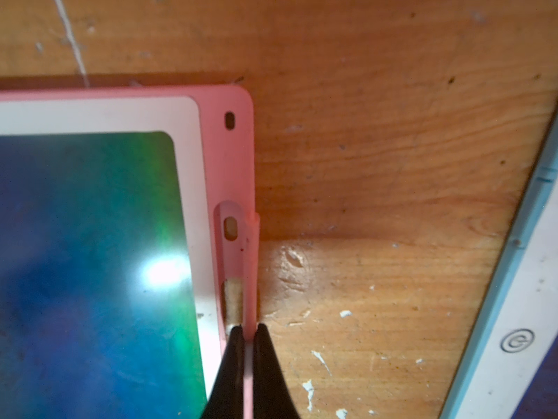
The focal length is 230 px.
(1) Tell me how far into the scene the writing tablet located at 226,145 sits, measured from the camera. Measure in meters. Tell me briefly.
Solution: Roughly 0.072 m.
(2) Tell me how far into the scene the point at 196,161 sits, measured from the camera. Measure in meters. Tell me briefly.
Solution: Roughly 0.073 m.
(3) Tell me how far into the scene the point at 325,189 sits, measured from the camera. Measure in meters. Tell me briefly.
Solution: Roughly 0.084 m.
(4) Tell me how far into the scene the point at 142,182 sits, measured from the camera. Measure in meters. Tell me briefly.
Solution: Roughly 0.073 m.
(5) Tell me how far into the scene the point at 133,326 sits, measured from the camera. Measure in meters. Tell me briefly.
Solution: Roughly 0.095 m.
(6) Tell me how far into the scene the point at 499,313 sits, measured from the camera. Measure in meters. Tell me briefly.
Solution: Roughly 0.107 m.
